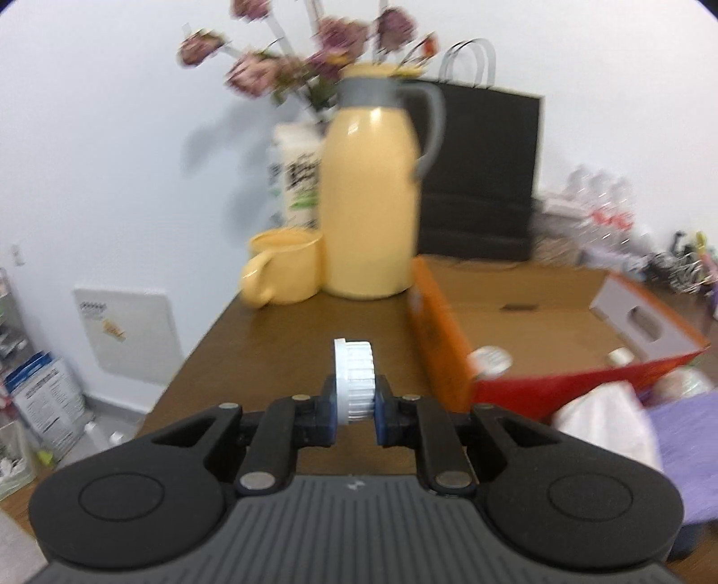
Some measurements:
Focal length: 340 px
Query: Which would the camera see as farther away: the spot at (221, 123) or the spot at (320, 86)?
Result: The spot at (221, 123), by depth.
Query: From the camera, how far is the spot at (475, 237)?
Result: About 21.9 inches from the camera.
Query: 10 inches: is the spot at (390, 40) farther than that from the camera?
Result: yes
Query: How far into the scene is the spot at (612, 444), counting from the camera?
Result: Roughly 6.2 inches from the viewpoint.
